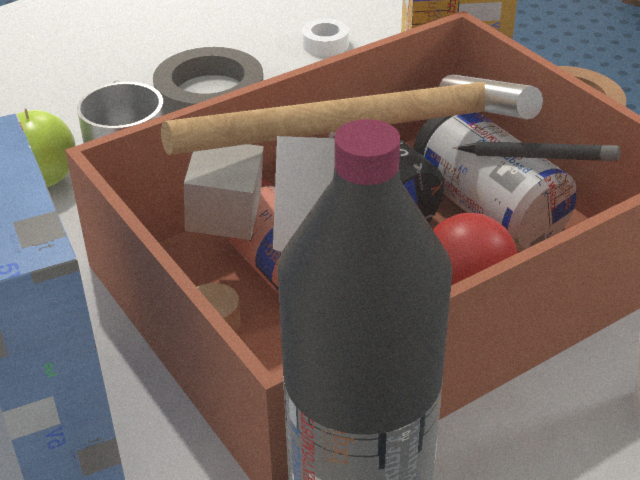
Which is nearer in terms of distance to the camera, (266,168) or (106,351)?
(106,351)

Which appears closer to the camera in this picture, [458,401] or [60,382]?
[60,382]

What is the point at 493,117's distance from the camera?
0.976 meters

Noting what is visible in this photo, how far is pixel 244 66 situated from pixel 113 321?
1.204 ft

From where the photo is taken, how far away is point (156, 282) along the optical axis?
721mm

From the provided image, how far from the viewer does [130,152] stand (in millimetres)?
827

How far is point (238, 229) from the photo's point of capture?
801 mm

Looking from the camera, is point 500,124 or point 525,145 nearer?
point 525,145

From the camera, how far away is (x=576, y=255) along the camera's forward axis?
727 millimetres

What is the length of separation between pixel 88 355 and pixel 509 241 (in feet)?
1.130

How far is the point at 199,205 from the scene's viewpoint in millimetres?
787

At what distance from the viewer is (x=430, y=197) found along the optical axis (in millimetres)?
874

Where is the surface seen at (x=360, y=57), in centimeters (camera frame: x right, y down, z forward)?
(3.6, -16.2, 91.3)

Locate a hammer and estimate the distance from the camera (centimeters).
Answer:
(349, 110), 80.7 centimeters

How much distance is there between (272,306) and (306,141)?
176mm

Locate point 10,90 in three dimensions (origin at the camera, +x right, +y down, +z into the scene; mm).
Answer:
(-329, -159, 1098)

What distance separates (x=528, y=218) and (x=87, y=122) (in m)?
0.391

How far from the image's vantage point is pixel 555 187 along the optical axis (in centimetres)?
83.8
